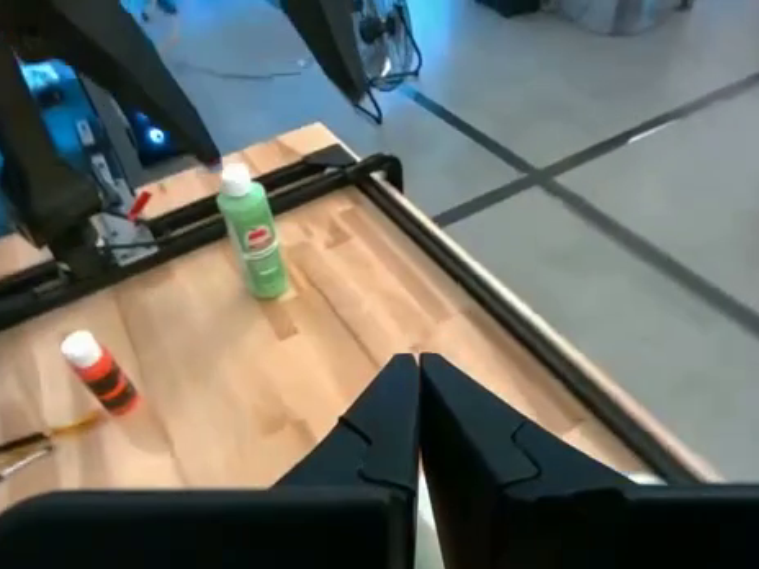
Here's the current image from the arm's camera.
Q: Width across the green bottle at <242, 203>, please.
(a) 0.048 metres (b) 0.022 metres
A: (a) 0.048 metres
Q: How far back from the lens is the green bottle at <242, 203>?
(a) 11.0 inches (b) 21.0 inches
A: (b) 21.0 inches
